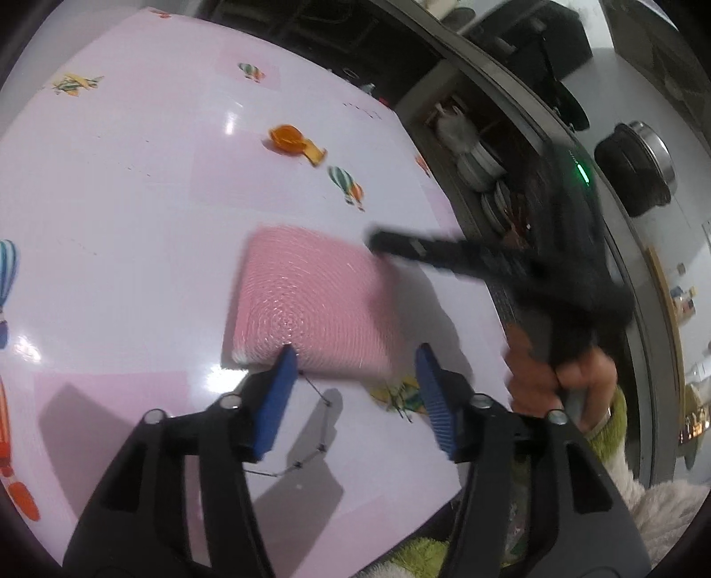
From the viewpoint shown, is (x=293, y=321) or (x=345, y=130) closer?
(x=293, y=321)

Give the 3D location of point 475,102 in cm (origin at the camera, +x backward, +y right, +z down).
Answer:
(-90.5, 50.8, -77.6)

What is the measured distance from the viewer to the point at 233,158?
0.592ft

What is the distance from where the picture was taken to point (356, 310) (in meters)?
0.162

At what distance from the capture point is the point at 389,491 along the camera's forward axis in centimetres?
13.9

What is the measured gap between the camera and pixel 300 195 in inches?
8.22

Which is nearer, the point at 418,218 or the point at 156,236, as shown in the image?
the point at 156,236

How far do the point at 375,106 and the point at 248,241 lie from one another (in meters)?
0.413

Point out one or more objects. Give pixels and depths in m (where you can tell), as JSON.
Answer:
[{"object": "dark pot", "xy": [636, 169]}, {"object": "pink-and-white table", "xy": [133, 200], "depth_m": 0.118}]

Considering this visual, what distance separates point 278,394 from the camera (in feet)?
0.293

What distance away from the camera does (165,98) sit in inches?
6.11

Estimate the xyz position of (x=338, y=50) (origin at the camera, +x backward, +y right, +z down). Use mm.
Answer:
(-1012, -94, -1184)

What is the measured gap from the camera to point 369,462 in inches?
5.62

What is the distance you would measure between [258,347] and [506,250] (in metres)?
0.125

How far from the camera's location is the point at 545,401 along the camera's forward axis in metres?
0.133

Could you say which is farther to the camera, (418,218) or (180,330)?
(418,218)

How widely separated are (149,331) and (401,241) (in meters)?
0.150
